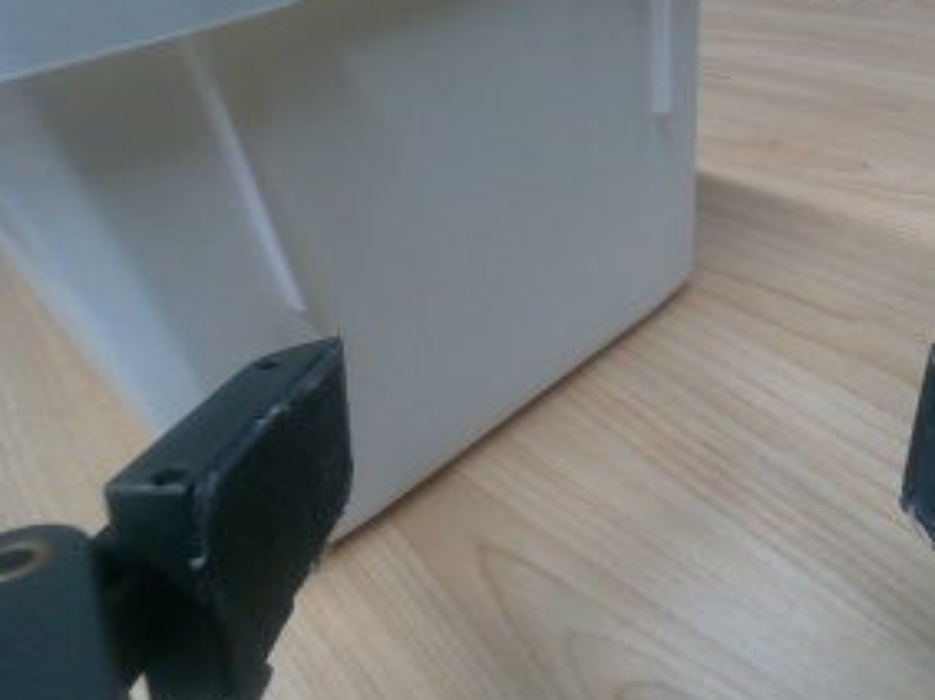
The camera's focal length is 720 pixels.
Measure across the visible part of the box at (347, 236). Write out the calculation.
Real size ≈ 15.2 cm
Edge pixels: (70, 328), (691, 123)
Size in pixels = √((691 - 70)² + (328 - 123)²) = 654 px
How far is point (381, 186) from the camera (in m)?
0.136
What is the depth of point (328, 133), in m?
0.124
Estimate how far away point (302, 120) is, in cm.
11.9
